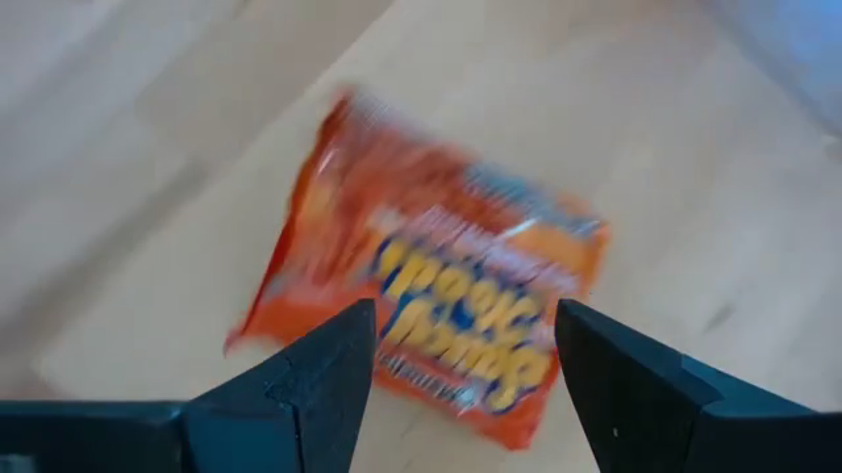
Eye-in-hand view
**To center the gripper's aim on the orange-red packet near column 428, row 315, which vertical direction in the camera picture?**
down

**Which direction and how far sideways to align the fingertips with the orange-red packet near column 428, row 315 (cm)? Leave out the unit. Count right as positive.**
-0.9

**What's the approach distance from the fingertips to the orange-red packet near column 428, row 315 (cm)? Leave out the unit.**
6.0

